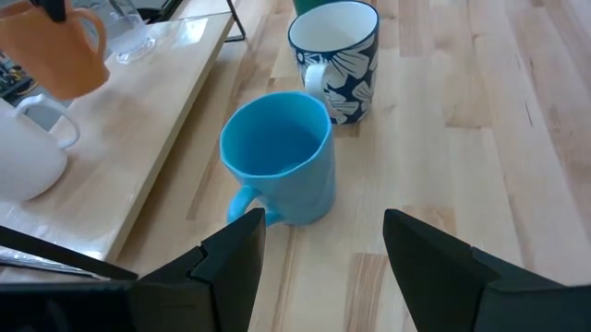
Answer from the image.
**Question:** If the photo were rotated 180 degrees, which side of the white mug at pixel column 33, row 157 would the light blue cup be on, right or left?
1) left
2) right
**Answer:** 1

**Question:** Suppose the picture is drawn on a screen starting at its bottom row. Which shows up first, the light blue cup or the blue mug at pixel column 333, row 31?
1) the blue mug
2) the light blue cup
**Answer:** 2

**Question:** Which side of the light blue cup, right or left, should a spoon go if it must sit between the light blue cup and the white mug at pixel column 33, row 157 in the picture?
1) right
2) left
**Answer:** 2

